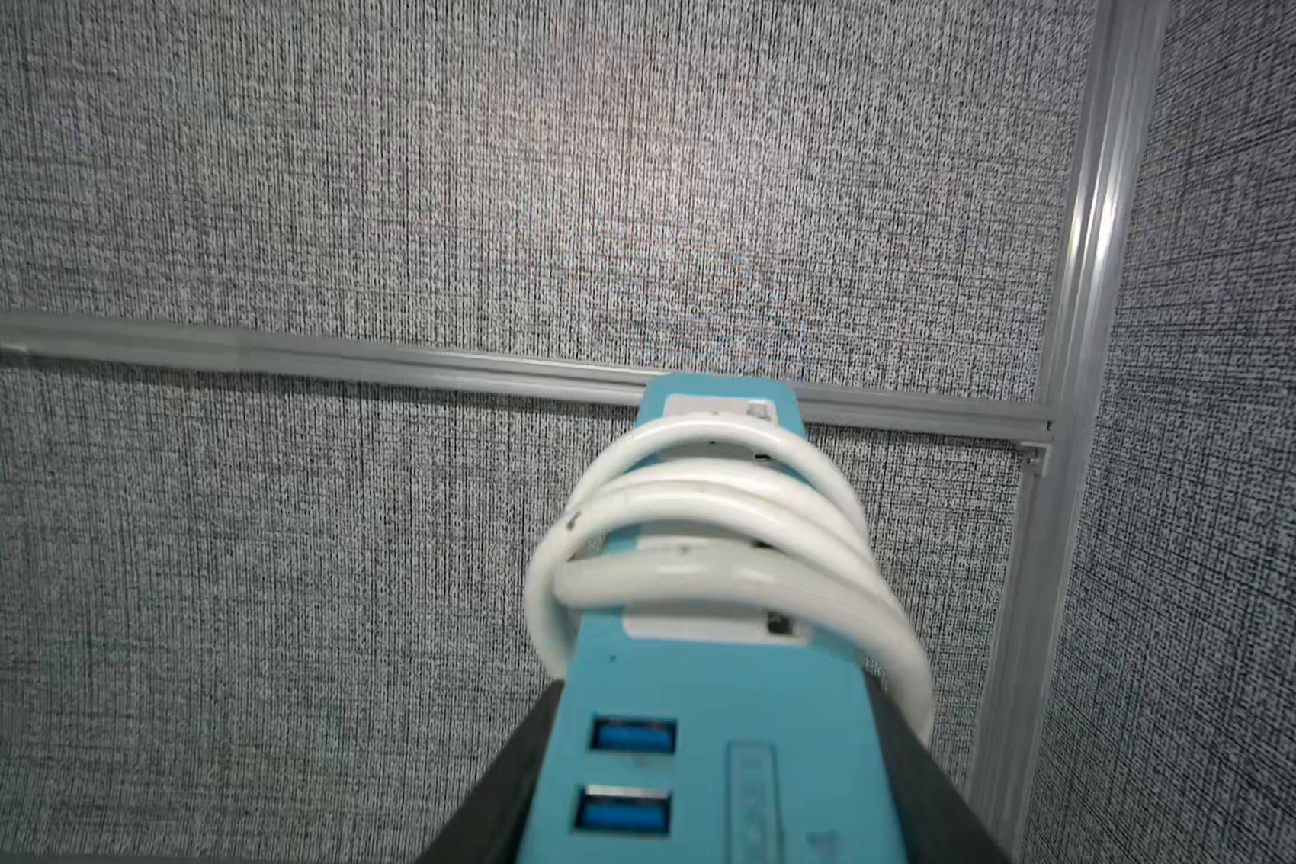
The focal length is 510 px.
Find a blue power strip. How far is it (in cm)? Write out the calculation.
Position in the image: (713, 779)
Edges: (546, 751), (880, 751)
Span in the image = 880 - 546 = 334 px
Physical span ≈ 4.8 cm
Depth = focal length × physical span / span in the image = 510 × 4.8 / 334 = 7.3 cm
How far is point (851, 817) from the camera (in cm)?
6.7
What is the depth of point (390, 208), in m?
0.442
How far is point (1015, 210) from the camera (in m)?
0.450
